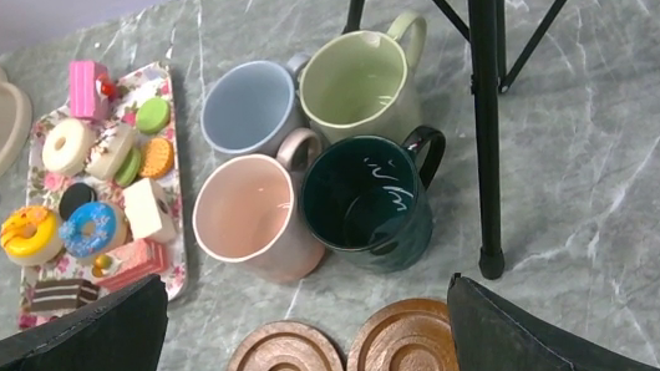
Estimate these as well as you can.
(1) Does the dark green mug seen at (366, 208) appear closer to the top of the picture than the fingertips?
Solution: Yes.
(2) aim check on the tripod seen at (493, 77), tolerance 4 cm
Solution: No
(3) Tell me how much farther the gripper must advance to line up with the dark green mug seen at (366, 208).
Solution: 19.4 cm more.
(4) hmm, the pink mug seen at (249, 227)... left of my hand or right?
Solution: Left.
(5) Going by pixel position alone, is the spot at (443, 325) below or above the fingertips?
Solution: The spot at (443, 325) appears below the fingertips in the 2D image.
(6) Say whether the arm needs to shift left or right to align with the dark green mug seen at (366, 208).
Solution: Easy: right.
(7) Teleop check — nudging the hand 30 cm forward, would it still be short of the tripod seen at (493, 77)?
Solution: No
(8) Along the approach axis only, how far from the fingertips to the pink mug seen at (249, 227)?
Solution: Close to 19.3 cm.
